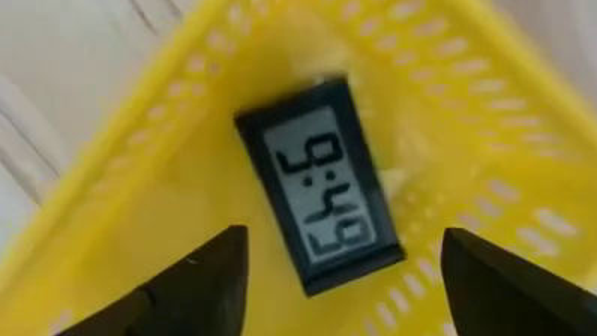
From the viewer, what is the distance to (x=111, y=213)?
15.6 centimetres

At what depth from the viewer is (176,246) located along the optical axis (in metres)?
0.162

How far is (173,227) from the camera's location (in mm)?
160

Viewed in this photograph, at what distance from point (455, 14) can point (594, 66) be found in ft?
0.308

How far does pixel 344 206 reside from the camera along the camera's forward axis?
5.93 inches

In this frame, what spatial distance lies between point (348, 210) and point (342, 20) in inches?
2.27

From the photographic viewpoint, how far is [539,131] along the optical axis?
0.124 metres

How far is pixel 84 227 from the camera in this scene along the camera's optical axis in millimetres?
148

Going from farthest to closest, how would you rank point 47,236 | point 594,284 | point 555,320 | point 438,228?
point 438,228 > point 594,284 > point 47,236 > point 555,320

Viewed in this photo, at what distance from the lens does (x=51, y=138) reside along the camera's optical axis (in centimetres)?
15.1

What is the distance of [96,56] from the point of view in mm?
147

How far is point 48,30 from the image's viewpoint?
0.470 ft

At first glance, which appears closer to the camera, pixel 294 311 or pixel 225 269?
pixel 225 269

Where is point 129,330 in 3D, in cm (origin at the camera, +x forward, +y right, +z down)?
(6.2, -2.1, 2.1)

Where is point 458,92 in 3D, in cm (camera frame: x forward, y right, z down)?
(13.9, 4.6, -2.2)

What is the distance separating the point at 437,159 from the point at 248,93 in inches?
2.62

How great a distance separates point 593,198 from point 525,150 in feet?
0.073

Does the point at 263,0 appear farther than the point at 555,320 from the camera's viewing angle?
Yes

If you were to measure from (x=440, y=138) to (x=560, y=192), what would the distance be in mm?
41

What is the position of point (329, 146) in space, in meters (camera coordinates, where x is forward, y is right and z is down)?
(0.146, 0.009, -0.006)

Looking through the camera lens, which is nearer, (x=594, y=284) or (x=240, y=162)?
(x=594, y=284)

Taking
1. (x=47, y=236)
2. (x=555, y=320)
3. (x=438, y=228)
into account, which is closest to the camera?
(x=555, y=320)

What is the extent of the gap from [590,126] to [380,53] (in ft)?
0.206
